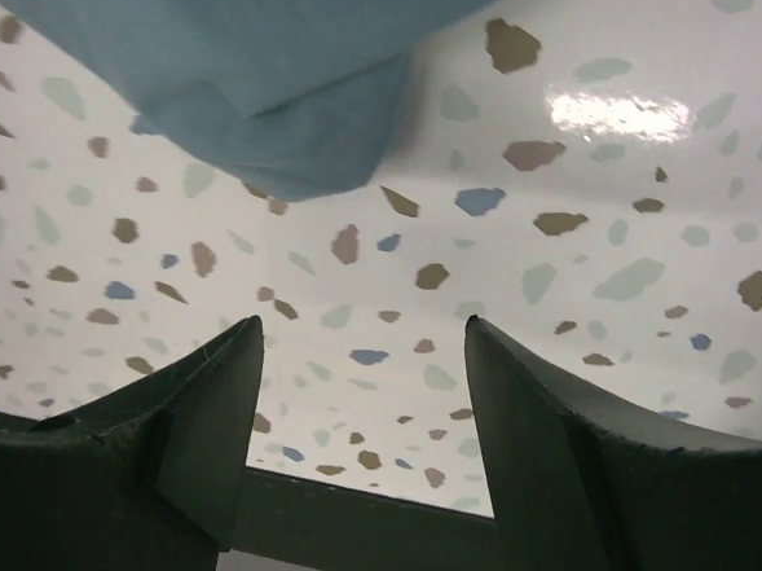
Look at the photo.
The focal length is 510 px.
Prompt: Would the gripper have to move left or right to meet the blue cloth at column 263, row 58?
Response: left

